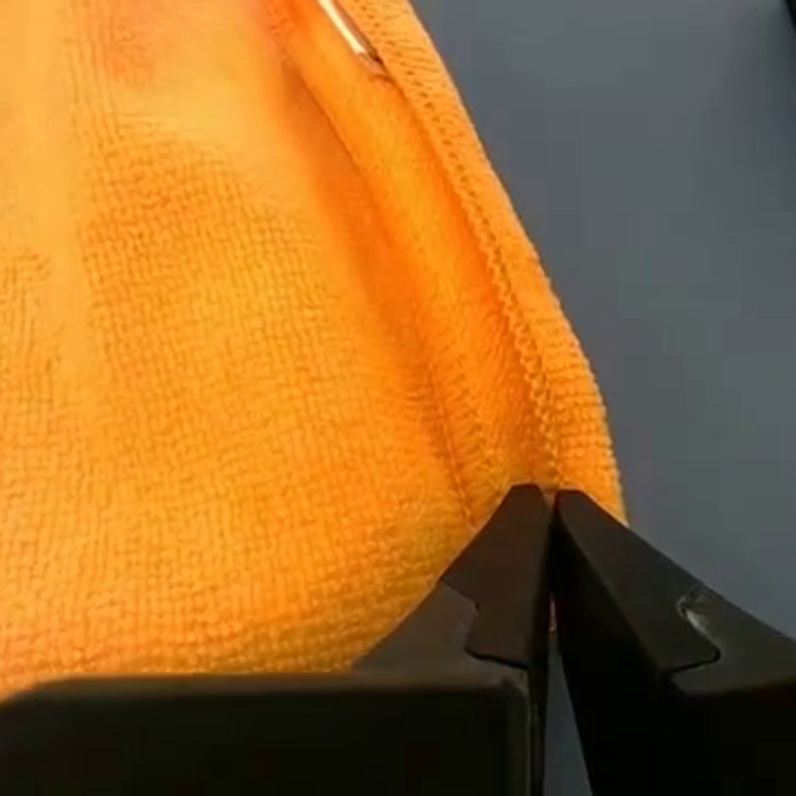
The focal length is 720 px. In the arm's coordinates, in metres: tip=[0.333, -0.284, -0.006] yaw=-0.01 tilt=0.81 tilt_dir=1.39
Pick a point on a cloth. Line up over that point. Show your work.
Cloth: at (472, 410)
Where the gripper would land: (547, 528)
Offset right in the image ≈ -0.013 m
Offset up in the image ≈ 0.017 m
Image right, in the arm's axes = (cos(yaw), sin(yaw)) = (cos(-0.01), sin(-0.01)) = (1.000, -0.010)
Image up, in the arm's axes = (-sin(yaw), cos(yaw)) = (0.010, 1.000)
Move = offset right × image right + offset up × image up = -0.013 × (1.000, -0.010) + 0.017 × (0.010, 1.000) = (-0.013, 0.017) m
Target = tip + move = (0.333, -0.284) + (-0.013, 0.017) = (0.320, -0.267) m
Length of the move = √((-0.013)² + 0.017²) = 0.021 m
Lined up before the move (within 0.02 m)? 0.021 ≥ 0.02, so no
